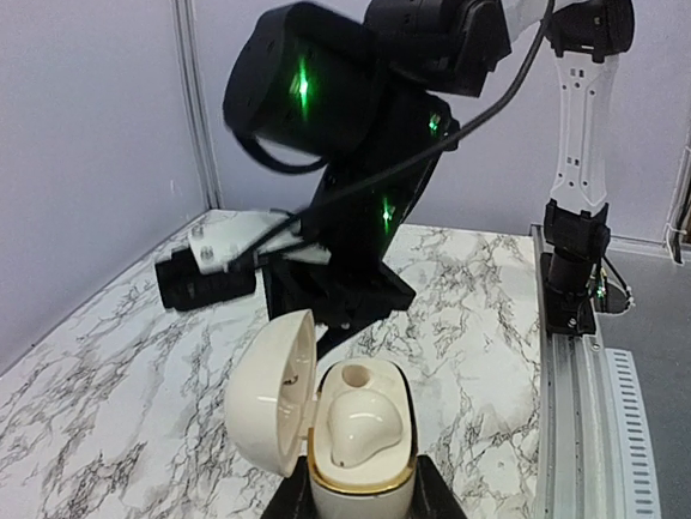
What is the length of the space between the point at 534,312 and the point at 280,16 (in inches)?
18.72

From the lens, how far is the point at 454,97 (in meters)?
0.656

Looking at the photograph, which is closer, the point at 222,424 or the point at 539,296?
the point at 222,424

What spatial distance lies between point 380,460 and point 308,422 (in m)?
0.020

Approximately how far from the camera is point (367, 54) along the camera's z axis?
0.594 ft

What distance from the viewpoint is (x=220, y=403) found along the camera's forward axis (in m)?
0.413

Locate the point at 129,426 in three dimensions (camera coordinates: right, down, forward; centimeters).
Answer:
(-24.3, 18.5, 38.3)

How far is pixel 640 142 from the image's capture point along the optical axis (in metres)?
0.556

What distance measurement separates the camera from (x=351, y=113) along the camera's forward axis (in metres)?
0.182

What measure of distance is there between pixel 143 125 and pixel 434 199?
0.607m

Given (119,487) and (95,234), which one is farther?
(95,234)

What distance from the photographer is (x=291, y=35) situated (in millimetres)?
156

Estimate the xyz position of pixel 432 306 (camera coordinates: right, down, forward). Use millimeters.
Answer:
(117, 63, 531)

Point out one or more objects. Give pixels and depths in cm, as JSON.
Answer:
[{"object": "case", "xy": [350, 477], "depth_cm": 6.6}]

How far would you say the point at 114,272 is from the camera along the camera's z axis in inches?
27.38

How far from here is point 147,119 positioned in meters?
0.732

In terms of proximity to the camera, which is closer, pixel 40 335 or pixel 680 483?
pixel 680 483

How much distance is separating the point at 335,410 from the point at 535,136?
69.9 cm
